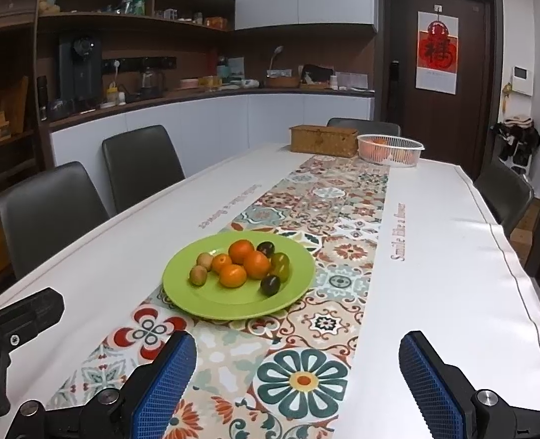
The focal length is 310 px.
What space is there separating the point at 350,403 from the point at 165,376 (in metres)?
0.235

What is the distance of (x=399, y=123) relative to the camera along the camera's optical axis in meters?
2.301

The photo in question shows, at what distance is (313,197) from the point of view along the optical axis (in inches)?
29.54

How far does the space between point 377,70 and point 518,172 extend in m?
1.282

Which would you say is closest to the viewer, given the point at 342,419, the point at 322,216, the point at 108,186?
the point at 342,419

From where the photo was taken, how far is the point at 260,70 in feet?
7.785

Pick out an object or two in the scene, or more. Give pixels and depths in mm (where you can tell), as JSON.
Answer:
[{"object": "wicker box", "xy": [324, 140], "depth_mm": 1163}, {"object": "white mesh basket", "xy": [389, 150]}, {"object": "green plate", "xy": [204, 304], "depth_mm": 380}]

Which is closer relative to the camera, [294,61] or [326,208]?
[326,208]

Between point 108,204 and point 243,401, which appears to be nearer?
point 243,401

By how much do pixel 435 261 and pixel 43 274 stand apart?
0.727 meters

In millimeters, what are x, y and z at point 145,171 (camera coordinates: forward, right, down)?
(1261, -544, -214)

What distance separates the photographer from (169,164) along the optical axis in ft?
4.517

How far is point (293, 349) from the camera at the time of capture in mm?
321

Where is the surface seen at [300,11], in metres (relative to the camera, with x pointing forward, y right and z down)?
(1.800, 0.177, -1.469)

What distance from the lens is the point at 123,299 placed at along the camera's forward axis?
411 millimetres

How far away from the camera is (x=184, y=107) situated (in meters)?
1.575

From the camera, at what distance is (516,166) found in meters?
1.625

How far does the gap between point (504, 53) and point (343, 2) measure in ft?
4.137
